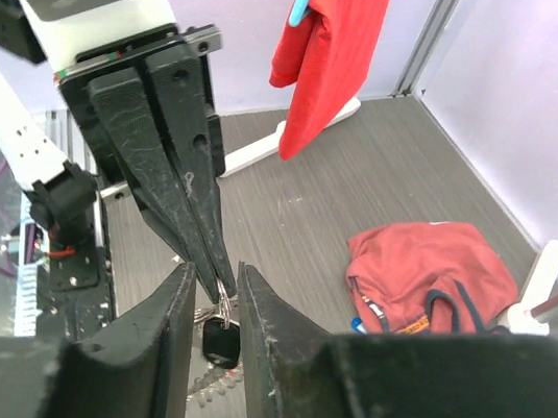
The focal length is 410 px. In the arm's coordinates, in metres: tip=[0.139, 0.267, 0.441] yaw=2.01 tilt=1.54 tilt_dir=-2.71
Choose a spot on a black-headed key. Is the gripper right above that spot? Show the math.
Black-headed key: pixel (221, 343)
Spot straight below the gripper: (206, 352)
Offset right in the picture ≈ 0.007 m
Offset up in the picture ≈ 0.003 m
Picture right, in the arm's axes = (cos(yaw), sin(yaw)) = (cos(2.01), sin(2.01)) = (-0.425, 0.905)
Picture up, in the arm's axes = (-sin(yaw), cos(yaw)) = (-0.905, -0.425)
Move = offset right × picture right + offset up × picture up = 0.007 × (-0.425, 0.905) + 0.003 × (-0.905, -0.425) = (-0.006, 0.005) m
Goal = tip + move = (0.139, 0.267) + (-0.006, 0.005) = (0.133, 0.272) m
Length of the move = √((-0.006)² + 0.005²) = 0.008 m
Lined up (within 0.02 m)? 0.008 < 0.02, so yes
